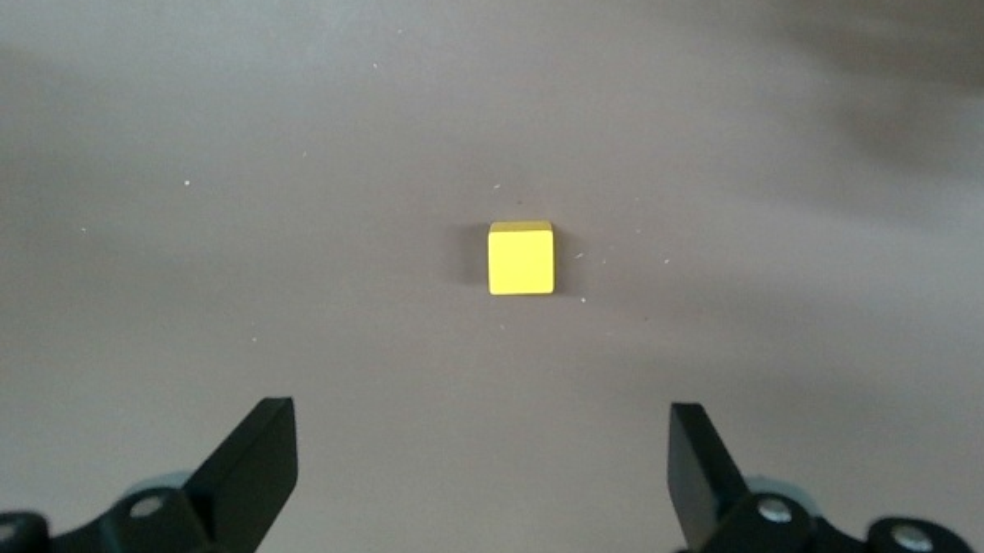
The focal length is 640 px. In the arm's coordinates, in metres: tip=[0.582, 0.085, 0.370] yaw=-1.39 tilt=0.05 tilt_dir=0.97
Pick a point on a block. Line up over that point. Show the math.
Block: at (520, 249)
Spot straight below the gripper: (529, 231)
Gap right in the picture ~ -0.006 m
Gap up in the picture ~ -0.013 m
Picture right, in the arm's axes = (cos(yaw), sin(yaw)) = (cos(-1.39), sin(-1.39)) = (0.180, -0.984)
Picture up, in the arm's axes = (-sin(yaw), cos(yaw)) = (0.984, 0.180)
Move = gap right * picture right + gap up * picture up = -0.006 * (0.180, -0.984) + (-0.013) * (0.984, 0.180) = (-0.014, 0.004) m
Goal = tip + move = (0.582, 0.085) + (-0.014, 0.004) = (0.568, 0.089) m
Distance to move = sqrt((-0.014)**2 + 0.004**2) = 0.015 m
Already lined up (within 0.02 m)? 0.015 < 0.02, so yes
